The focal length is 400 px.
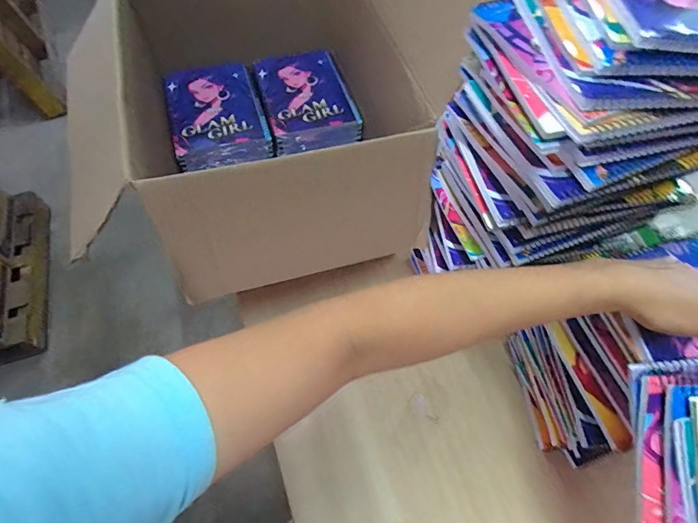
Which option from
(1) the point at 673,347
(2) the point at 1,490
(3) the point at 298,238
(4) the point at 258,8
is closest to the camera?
(2) the point at 1,490

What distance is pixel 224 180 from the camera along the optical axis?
41.6 centimetres

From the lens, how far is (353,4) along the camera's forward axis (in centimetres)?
109.5

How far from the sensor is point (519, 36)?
0.313 m

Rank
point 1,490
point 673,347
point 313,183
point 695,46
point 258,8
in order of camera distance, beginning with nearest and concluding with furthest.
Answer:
point 1,490
point 695,46
point 673,347
point 313,183
point 258,8

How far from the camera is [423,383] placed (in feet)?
1.979

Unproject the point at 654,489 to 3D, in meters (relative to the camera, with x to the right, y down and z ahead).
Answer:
(0.221, 0.165, 0.287)

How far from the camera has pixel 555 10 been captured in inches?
12.33

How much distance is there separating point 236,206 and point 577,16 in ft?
1.168

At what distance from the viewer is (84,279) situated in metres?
1.683

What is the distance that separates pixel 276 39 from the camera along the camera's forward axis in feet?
3.469

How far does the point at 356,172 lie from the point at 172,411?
0.336 meters

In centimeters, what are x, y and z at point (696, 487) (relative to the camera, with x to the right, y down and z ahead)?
(23.6, 15.3, 26.9)

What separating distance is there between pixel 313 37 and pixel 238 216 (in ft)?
2.874

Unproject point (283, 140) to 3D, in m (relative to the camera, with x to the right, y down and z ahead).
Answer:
(-0.117, -0.215, 0.705)

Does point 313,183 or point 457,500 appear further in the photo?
point 457,500

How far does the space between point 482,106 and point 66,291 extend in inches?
73.67

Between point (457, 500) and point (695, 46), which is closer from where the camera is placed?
point (695, 46)

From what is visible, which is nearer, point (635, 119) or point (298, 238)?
point (635, 119)

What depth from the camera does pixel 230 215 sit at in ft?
1.495

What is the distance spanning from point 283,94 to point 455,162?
1.481 feet

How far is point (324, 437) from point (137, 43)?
2.424 feet

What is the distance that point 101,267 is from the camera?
1.683 metres
